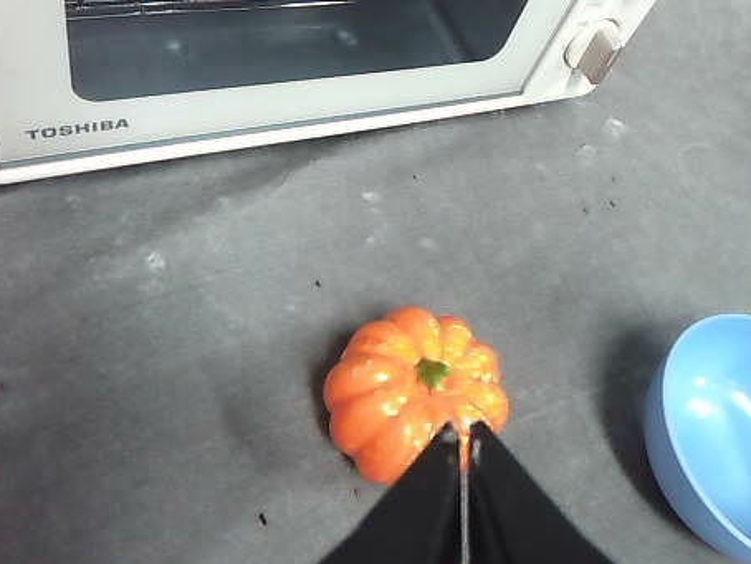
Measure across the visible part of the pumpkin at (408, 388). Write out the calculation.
True size ≈ 8.7 cm
Opposite edges: (329, 428), (492, 348)
Apparent size = √((492 - 329)² + (428 - 348)²) = 182 px
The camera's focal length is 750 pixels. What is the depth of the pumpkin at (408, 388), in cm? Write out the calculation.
Distance = focal length · true size / apparent size = 750 · 8.7 / 182 = 35.9 cm
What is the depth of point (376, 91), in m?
0.41
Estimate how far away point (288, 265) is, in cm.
39.4
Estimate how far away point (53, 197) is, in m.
0.37
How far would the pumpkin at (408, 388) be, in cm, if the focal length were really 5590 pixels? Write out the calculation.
Distance = focal length · true size / apparent size = 5590 · 8.7 / 182 = 267.2 cm
